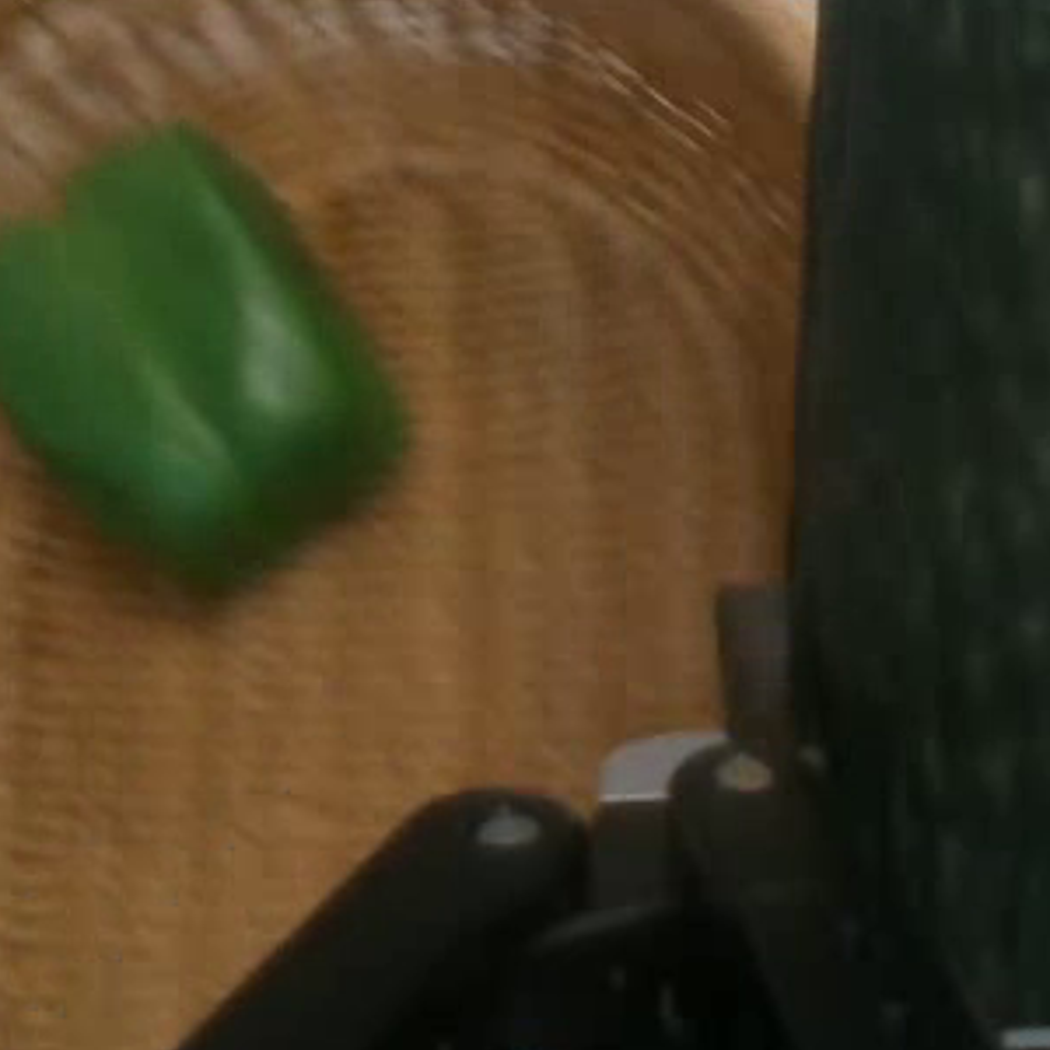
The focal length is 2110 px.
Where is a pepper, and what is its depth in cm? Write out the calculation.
Pixel: (183, 400)
Endpoints: (60, 199), (304, 541)
Apparent size = √((304 − 60)² + (541 − 199)²) = 420 px
Actual size ≈ 8.3 cm
Distance from the camera = focal length × actual size / apparent size = 2110 × 8.3 / 420 = 41.7 cm
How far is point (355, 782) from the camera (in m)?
0.421
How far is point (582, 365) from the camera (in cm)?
43.2
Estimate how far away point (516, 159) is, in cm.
44.9
